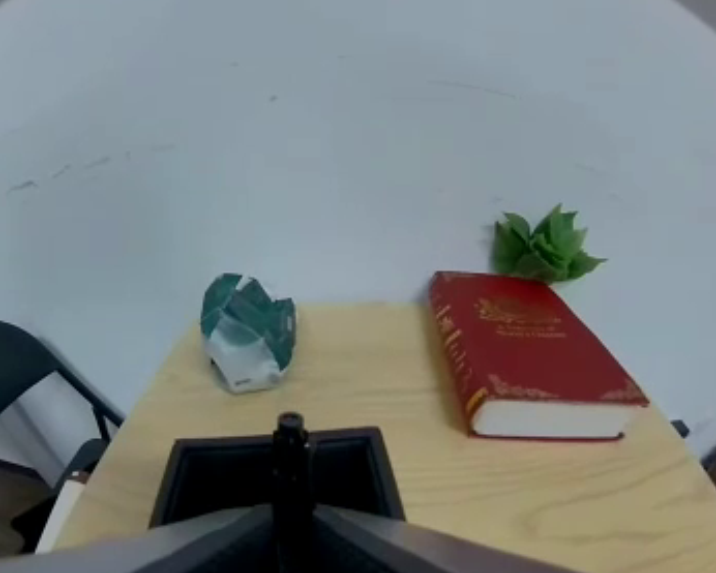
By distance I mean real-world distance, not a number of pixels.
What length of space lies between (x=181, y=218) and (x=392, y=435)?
16.74 inches

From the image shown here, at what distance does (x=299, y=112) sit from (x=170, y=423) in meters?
0.41

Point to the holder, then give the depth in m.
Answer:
(205, 480), 0.112 m

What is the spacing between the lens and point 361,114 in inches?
16.24

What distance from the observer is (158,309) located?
1.597ft

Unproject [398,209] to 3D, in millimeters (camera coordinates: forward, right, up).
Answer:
(467, 59, 111)

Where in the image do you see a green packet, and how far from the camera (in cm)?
(249, 336), 27.8 cm

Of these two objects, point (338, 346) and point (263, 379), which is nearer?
point (263, 379)

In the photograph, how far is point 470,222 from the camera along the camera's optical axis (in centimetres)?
48.2

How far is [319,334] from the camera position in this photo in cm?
41.6

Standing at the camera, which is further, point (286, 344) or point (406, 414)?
point (286, 344)

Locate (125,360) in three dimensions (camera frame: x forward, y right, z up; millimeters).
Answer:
(523, -482, -139)

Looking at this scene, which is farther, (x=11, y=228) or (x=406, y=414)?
(x=11, y=228)

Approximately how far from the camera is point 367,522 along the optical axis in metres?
0.08

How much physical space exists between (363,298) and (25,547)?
777mm

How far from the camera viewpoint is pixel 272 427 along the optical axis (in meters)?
0.26

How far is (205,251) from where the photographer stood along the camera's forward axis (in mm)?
460

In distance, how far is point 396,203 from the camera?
463mm

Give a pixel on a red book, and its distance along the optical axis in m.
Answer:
(526, 356), 0.304 m

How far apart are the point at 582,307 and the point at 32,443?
1545 mm
